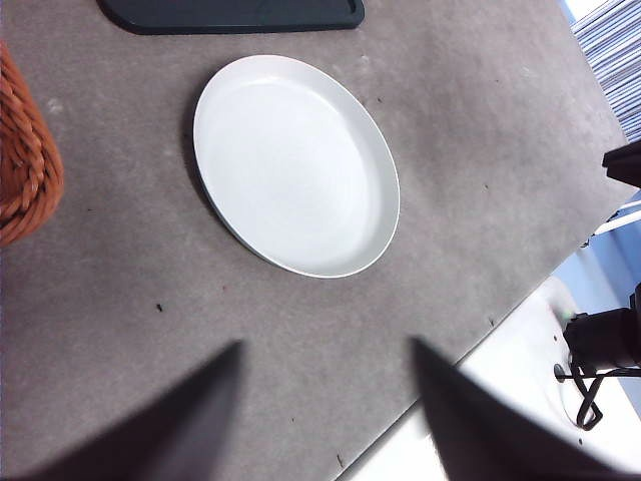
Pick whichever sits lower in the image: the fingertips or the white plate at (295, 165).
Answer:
The fingertips are lower in the image.
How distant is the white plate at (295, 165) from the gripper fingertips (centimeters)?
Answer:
That's about 25.9 centimeters.
